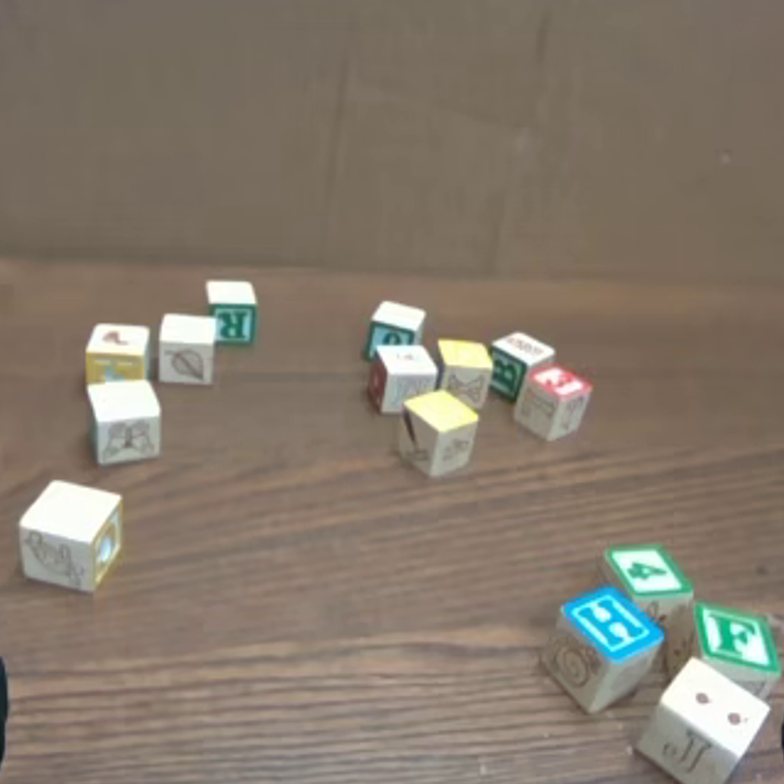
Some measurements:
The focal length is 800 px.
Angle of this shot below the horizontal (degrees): 31 degrees
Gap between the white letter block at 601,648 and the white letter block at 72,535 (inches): 7.0 inches
